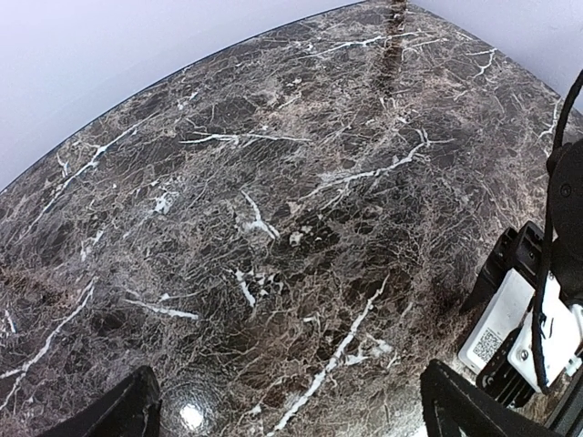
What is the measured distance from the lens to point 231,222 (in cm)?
32.6

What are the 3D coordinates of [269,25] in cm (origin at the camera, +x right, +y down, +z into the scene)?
(-2.9, -39.1, 54.5)

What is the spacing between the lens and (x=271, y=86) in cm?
43.3

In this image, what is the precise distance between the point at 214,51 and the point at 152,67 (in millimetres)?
123

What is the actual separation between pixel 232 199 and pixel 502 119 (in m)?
0.417

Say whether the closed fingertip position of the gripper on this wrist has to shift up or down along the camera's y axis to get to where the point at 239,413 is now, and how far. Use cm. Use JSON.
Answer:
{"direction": "down", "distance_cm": 11.4}

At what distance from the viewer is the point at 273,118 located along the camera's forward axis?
398 mm

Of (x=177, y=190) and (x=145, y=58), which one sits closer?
(x=177, y=190)

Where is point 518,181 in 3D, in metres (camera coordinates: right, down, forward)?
(0.308, -0.050, 0.328)

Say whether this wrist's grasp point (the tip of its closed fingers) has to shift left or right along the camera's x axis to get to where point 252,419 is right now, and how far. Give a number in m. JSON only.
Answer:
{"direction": "left", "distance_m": 0.029}

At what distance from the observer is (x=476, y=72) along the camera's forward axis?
443 millimetres

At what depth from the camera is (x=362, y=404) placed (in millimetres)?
231

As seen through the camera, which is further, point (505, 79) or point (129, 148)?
point (505, 79)

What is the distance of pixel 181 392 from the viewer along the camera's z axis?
24.4 cm

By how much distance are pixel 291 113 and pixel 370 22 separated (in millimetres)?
335

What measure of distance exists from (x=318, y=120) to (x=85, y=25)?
0.386 m

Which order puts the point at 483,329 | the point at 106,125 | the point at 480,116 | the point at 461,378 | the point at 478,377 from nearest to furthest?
the point at 461,378
the point at 478,377
the point at 483,329
the point at 480,116
the point at 106,125

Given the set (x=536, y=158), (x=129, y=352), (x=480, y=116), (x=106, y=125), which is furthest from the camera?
(x=106, y=125)

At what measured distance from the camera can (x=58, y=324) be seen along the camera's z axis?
27.7 cm

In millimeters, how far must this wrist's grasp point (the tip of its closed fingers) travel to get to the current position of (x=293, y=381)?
175

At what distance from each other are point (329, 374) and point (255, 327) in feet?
0.258

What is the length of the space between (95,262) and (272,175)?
0.756 ft

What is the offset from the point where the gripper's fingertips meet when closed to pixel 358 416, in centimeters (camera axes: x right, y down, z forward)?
(6.1, 11.4, 13.4)

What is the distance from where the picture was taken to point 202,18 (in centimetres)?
45.9

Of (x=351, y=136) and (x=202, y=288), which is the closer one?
(x=202, y=288)

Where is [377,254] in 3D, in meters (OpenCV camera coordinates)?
(0.092, 0.034, 0.297)

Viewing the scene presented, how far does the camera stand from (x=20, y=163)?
410mm
